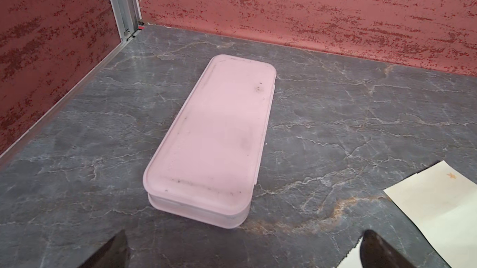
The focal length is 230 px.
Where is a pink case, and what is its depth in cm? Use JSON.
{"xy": [202, 171], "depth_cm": 19.0}
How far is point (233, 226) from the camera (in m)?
0.186
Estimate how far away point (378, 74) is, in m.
0.374
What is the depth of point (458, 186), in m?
0.234
